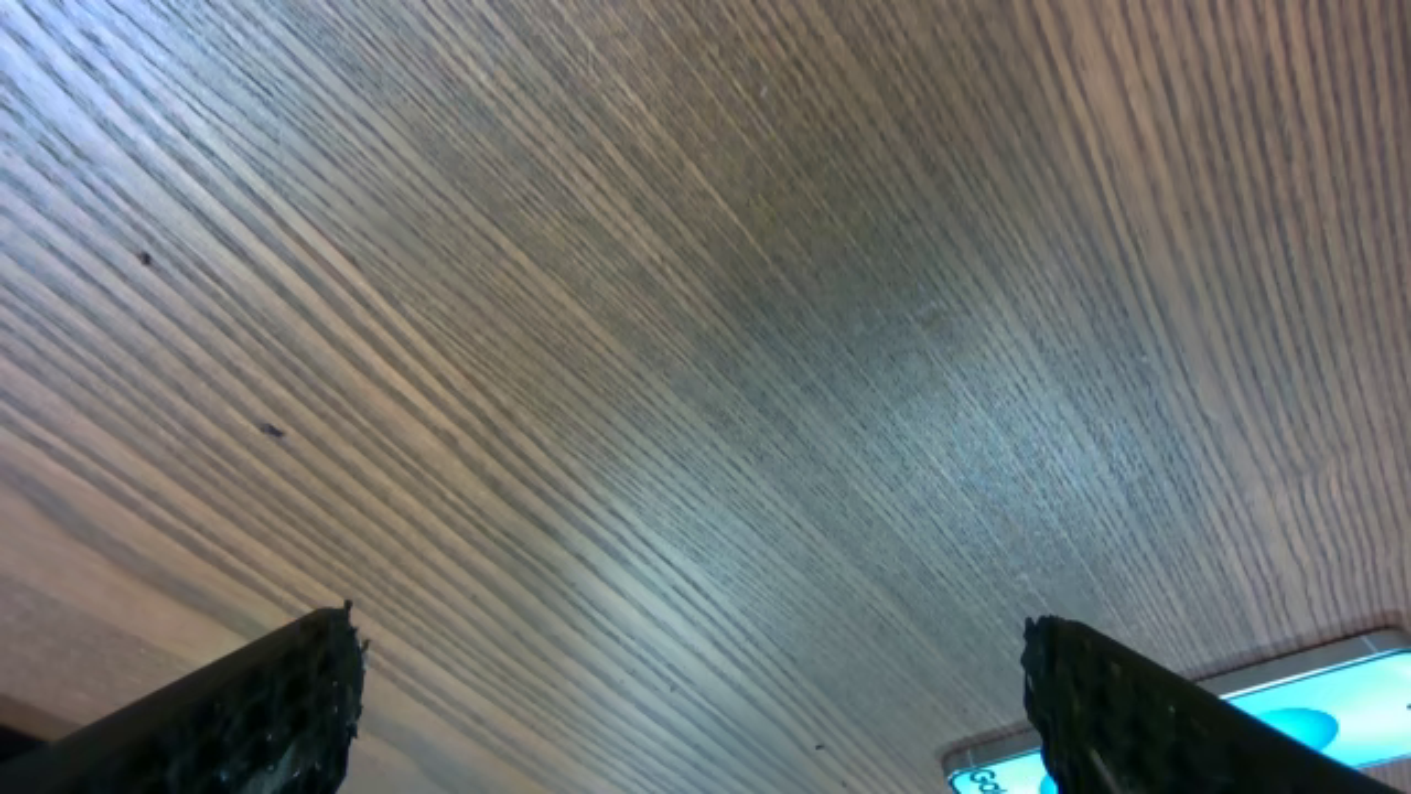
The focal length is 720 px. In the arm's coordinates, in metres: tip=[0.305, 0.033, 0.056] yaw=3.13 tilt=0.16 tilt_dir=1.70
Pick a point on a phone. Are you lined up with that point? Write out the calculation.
Phone: pixel (1330, 693)
Spot straight below the gripper: (697, 369)
Error right in the picture ≈ 0.198 m
Error up in the picture ≈ -0.118 m
Picture right, in the arm's axes = (cos(yaw), sin(yaw)) = (cos(3.13), sin(3.13)) = (-1.000, 0.012)
Picture up, in the arm's axes = (-sin(yaw), cos(yaw)) = (-0.012, -1.000)
Move = error right × picture right + error up × picture up = 0.198 × (-1.000, 0.012) + (-0.118) × (-0.012, -1.000) = (-0.197, 0.120) m
Goal = tip + move = (0.305, 0.033) + (-0.197, 0.120) = (0.108, 0.153) m
Distance to move = √((-0.197)² + 0.120²) = 0.231 m
Lined up (within 0.02 m)? 0.231 ≥ 0.02, so no
